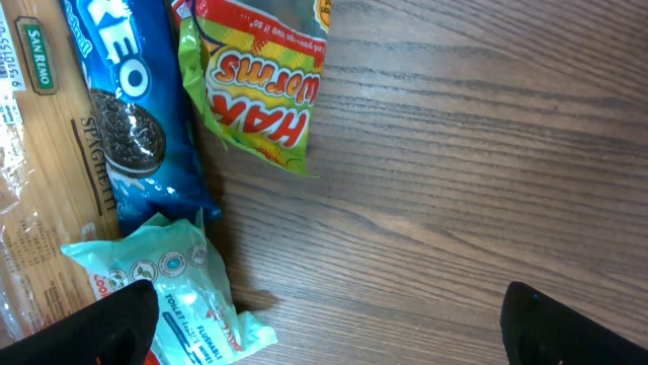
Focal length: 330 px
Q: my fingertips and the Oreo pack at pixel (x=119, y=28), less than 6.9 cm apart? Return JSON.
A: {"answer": false}
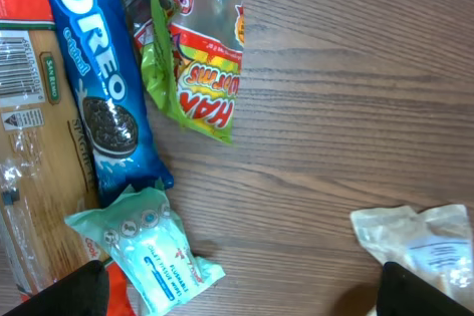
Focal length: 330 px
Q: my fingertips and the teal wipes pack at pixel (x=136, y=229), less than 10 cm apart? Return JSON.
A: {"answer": false}
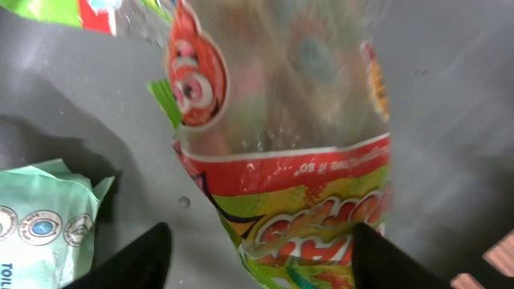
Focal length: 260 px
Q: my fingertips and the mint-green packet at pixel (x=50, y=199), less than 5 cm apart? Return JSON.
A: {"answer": false}
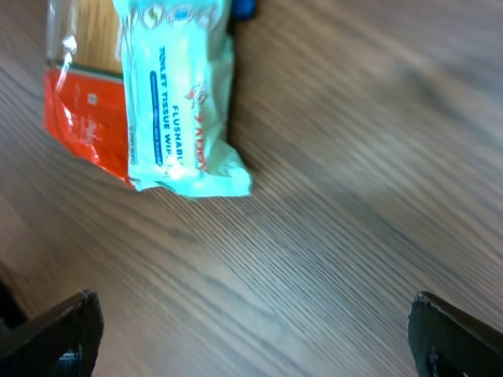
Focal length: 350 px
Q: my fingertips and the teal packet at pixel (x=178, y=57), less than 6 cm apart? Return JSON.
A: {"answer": false}
